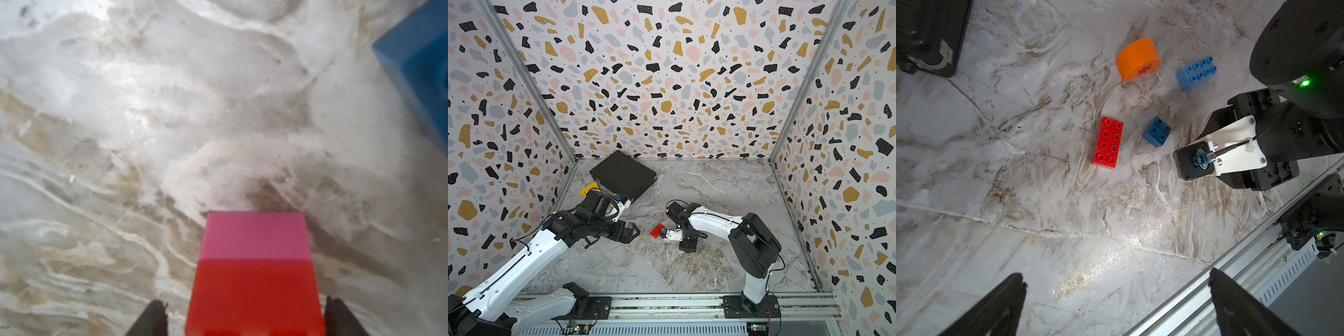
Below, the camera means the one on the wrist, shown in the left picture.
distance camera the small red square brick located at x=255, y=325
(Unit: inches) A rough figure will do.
3 in.

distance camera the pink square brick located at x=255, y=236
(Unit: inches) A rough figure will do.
4 in.

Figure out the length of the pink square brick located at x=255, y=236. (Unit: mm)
31 mm.

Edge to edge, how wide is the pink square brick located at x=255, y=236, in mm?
15 mm.

